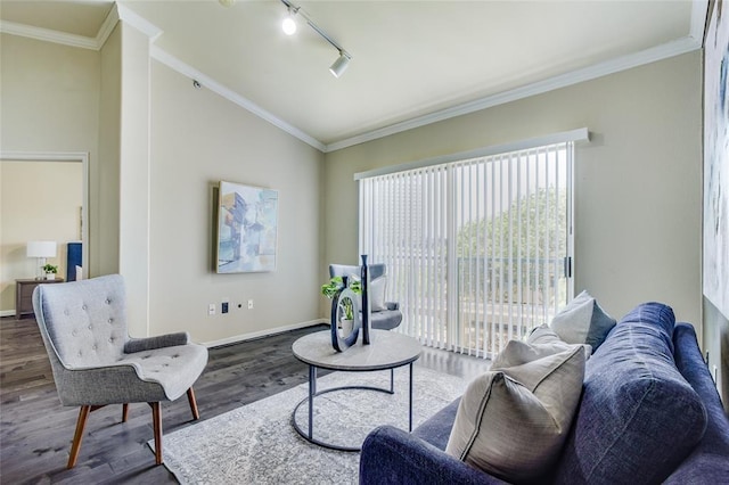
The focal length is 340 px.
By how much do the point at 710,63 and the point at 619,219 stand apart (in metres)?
1.20

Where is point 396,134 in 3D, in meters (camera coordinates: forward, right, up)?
(4.30, 0.41, 1.34)

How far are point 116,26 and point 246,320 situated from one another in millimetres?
3127

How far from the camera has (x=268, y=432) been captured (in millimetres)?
2109

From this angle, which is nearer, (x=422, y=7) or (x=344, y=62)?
(x=422, y=7)

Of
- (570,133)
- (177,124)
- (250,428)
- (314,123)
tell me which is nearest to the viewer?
(250,428)

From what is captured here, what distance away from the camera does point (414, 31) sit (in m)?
2.69

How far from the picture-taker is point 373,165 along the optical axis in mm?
4539

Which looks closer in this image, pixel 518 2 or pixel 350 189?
pixel 518 2

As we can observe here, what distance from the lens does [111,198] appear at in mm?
3051

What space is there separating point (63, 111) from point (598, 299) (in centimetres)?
505

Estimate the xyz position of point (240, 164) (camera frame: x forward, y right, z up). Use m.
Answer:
(4.10, -1.47, 0.93)

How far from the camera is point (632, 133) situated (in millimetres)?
2713

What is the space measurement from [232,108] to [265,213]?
1.27 metres

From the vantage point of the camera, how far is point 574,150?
2963 mm

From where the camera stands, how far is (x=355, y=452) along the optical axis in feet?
6.27

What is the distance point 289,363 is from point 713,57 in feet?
12.0

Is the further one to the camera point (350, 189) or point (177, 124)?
point (350, 189)

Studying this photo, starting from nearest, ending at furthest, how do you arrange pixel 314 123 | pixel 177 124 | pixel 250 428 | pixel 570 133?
1. pixel 250 428
2. pixel 570 133
3. pixel 177 124
4. pixel 314 123

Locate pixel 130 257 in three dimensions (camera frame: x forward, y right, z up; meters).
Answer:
(3.01, -2.04, -0.13)

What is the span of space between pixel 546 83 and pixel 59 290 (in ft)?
13.0

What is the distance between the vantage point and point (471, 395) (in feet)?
2.83

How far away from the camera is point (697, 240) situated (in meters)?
2.43
